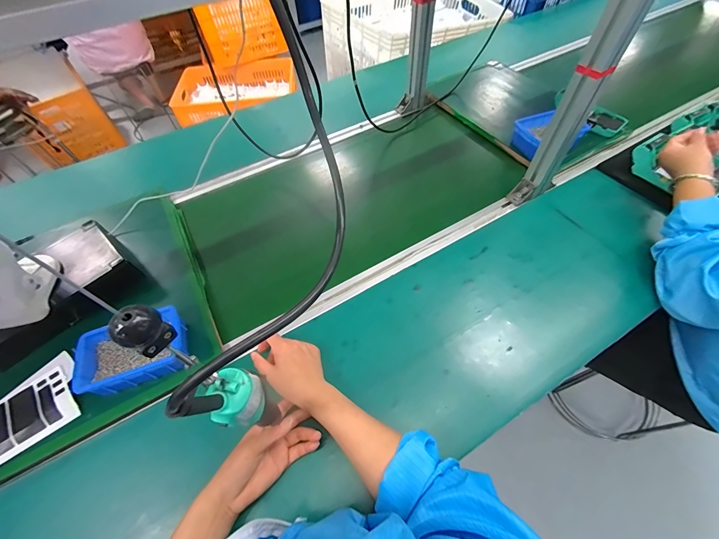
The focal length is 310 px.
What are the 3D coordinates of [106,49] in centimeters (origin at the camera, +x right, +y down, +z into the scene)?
(-149.1, -129.8, 183.4)

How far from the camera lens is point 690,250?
1.674 ft

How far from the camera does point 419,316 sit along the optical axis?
21.86 inches

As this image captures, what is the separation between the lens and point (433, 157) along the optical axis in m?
0.804

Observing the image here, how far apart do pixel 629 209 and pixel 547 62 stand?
0.753 meters

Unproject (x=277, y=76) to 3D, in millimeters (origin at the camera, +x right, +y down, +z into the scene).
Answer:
(-541, -1266, 2044)

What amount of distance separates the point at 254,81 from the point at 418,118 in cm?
160.9

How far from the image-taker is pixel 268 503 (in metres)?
0.429

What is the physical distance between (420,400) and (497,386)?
0.398 feet

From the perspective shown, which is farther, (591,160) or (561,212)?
(591,160)

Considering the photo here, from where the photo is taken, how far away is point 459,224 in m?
0.668

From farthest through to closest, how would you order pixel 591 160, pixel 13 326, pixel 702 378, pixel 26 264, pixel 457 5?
pixel 457 5
pixel 591 160
pixel 702 378
pixel 26 264
pixel 13 326

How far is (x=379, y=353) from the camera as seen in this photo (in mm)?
520

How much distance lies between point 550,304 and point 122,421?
0.727 metres

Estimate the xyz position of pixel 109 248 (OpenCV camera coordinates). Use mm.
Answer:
(-474, -40, 589)

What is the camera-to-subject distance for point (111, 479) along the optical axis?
45.6 cm

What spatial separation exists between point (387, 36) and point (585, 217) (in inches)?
39.70

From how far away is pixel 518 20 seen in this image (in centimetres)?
141.0

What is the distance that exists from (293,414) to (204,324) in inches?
9.37

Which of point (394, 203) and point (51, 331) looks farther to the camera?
point (394, 203)

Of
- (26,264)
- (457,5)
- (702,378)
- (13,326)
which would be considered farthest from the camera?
(457,5)

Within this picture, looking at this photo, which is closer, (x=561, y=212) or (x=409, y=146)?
(x=561, y=212)

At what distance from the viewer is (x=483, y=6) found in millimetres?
1521
